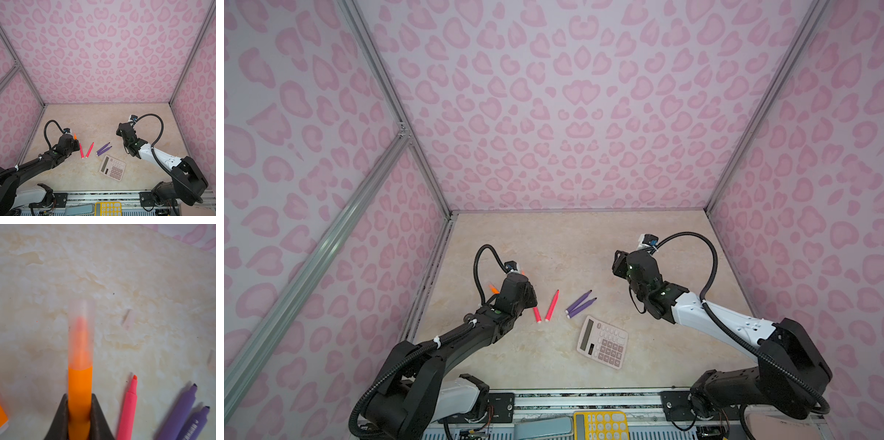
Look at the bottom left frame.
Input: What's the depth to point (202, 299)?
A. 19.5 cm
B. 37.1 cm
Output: B.
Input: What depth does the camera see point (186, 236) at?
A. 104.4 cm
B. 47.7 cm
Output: B.
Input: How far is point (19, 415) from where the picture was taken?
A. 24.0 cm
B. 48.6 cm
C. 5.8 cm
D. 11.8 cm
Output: D.
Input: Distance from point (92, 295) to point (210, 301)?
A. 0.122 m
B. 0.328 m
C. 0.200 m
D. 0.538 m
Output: B.
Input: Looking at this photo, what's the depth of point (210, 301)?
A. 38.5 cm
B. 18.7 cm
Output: A.
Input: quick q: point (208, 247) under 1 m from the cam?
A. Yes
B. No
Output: A.
